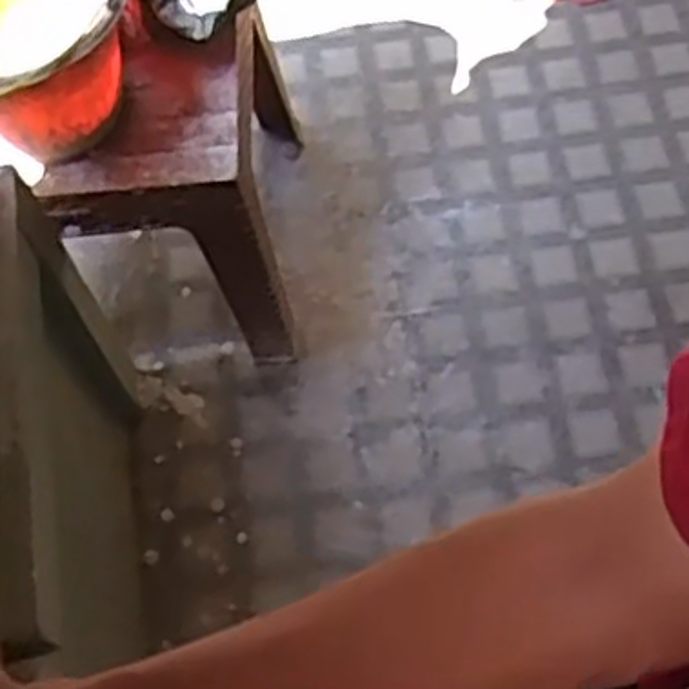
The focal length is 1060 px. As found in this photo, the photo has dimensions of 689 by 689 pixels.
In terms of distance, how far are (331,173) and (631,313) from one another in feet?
1.821

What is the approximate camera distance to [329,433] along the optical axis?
1607 mm

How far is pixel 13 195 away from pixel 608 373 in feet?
3.021

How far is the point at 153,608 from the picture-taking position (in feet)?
4.910

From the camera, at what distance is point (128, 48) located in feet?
4.407

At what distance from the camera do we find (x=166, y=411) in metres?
1.637

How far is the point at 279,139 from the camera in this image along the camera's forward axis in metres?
1.809

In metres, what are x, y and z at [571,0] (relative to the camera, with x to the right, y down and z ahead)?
(0.414, -0.626, 1.921)

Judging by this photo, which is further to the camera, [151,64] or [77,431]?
[77,431]

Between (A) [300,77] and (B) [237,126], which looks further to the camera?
(A) [300,77]

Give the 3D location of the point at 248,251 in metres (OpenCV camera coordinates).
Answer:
(-0.129, -0.125, 1.423)

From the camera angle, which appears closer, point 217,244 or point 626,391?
point 217,244

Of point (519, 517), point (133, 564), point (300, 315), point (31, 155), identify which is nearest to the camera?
point (519, 517)

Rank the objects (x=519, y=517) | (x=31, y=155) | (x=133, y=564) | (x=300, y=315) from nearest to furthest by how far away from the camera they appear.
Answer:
(x=519, y=517) → (x=31, y=155) → (x=133, y=564) → (x=300, y=315)

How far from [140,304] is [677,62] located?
1036 millimetres

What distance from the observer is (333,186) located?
1.811 m

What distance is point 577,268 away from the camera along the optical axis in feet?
5.657

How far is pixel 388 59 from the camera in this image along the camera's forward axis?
1.877 m

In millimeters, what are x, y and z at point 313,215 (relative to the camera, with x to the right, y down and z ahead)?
(-51, -217, 1777)

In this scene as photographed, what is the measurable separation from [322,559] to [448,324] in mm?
421

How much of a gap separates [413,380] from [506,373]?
5.71 inches

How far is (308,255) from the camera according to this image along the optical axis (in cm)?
174.1

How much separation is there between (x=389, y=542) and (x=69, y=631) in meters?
0.456
